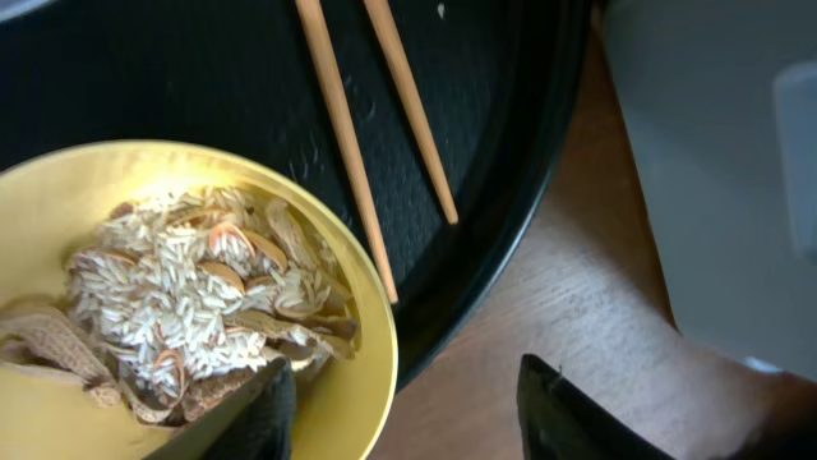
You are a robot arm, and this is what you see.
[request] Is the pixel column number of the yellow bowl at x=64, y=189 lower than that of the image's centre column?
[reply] yes
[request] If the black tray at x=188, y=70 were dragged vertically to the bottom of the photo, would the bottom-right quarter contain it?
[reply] no
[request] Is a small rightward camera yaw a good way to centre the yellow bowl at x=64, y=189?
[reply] no
